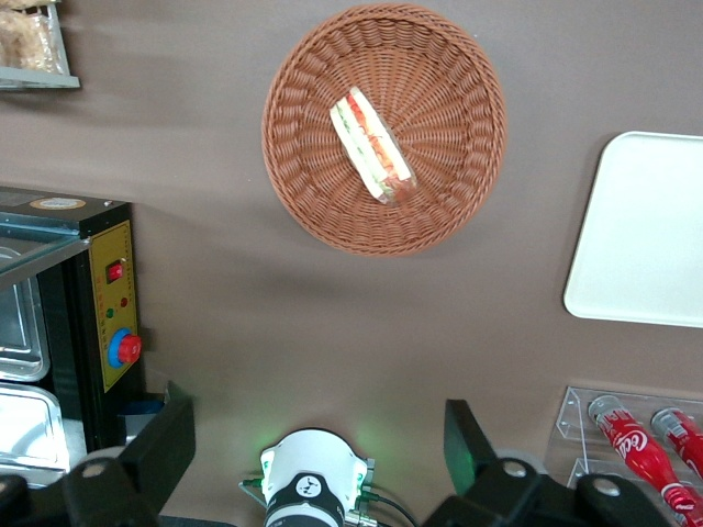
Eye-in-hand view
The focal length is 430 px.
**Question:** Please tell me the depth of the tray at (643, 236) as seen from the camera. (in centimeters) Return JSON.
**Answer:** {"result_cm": 59.5}

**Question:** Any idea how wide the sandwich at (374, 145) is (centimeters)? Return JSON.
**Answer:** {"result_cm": 5.3}

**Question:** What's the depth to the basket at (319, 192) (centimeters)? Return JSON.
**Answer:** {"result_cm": 58.4}

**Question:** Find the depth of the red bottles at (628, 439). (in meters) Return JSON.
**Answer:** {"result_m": 0.608}

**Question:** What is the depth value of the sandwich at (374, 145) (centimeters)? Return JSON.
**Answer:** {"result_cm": 47.9}

